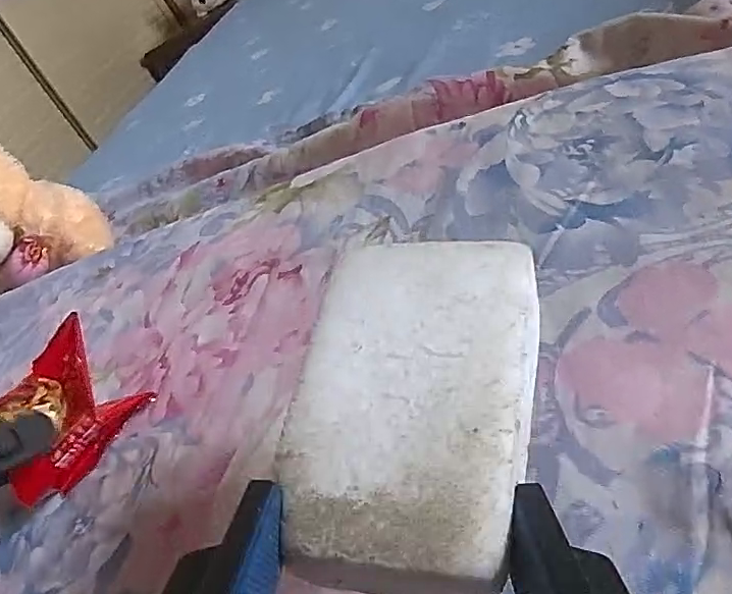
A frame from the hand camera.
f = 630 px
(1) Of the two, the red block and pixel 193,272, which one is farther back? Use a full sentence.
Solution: There isn't a red block in this view.
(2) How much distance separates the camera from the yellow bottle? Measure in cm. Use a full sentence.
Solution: I don't see a yellow bottle.
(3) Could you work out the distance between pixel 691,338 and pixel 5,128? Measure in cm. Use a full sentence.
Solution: As the crow flies, pixel 691,338 to pixel 5,128 is 194.9 centimetres.
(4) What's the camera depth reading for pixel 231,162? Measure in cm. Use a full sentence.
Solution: The camera depth at pixel 231,162 is 62.6 centimetres.
